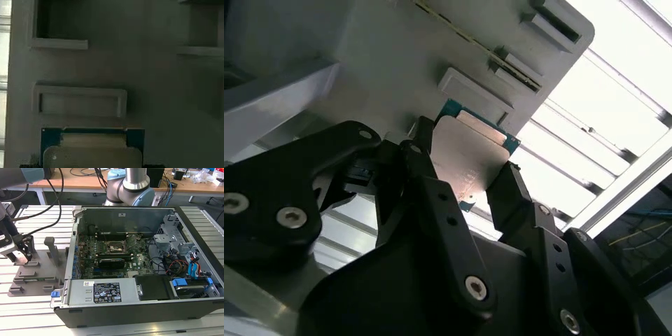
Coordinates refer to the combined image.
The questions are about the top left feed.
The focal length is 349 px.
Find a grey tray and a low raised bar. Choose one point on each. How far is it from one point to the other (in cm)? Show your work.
Grey tray: pixel (168, 102), depth ≈ 22.6 cm
Low raised bar: pixel (80, 102), depth ≈ 21.2 cm
Gap in the image plane ≈ 5.8 cm
Depth gap = 22.6 − 21.2 = 1.4 cm
Total distance = √(gap in the image plane² + depth gap²) = √(5.8² + 1.4²) = 6.0 cm
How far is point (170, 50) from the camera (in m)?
0.225
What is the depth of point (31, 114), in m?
0.222
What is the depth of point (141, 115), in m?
0.225
